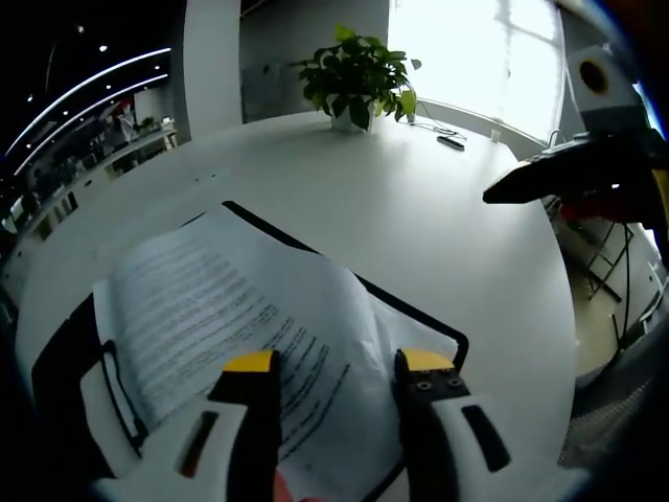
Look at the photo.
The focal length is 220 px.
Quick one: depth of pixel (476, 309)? Approximately 0.158 m.
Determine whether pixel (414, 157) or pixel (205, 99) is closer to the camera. Pixel (414, 157).
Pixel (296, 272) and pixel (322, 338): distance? Approximately 0.062 m.
